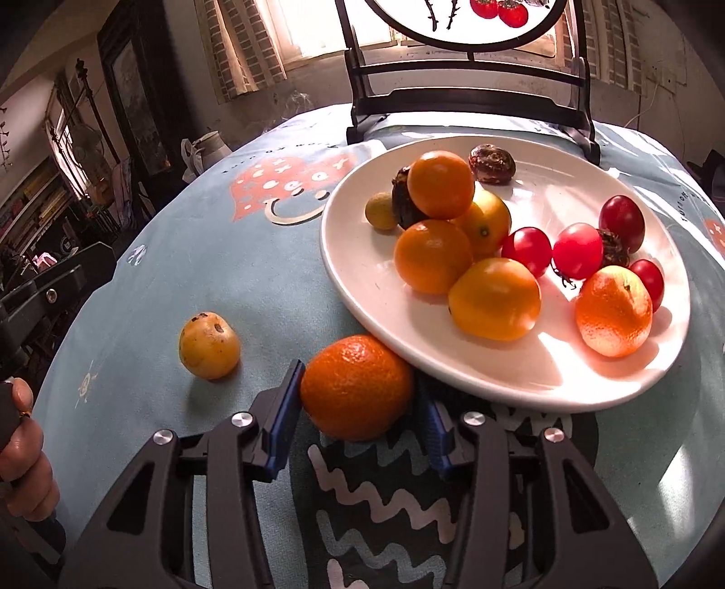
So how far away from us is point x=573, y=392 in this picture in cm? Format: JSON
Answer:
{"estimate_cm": 9}
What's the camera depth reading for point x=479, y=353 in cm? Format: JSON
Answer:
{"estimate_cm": 12}
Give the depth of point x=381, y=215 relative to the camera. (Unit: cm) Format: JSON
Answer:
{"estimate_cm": 18}
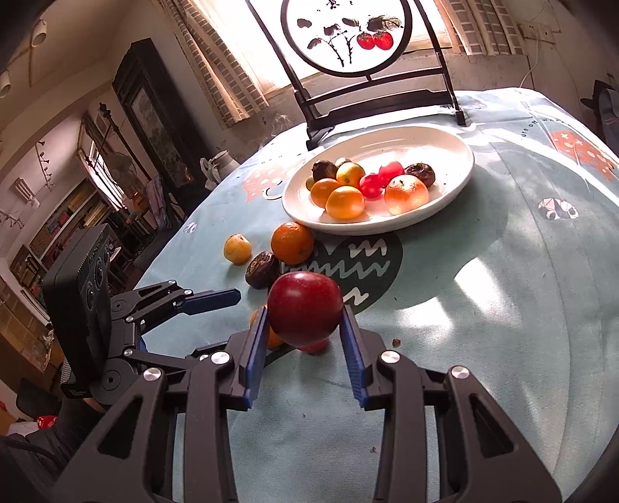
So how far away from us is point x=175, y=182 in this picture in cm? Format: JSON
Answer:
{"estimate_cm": 170}
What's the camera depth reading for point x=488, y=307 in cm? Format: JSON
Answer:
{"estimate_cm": 13}
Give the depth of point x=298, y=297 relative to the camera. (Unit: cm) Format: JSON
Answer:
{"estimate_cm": 11}
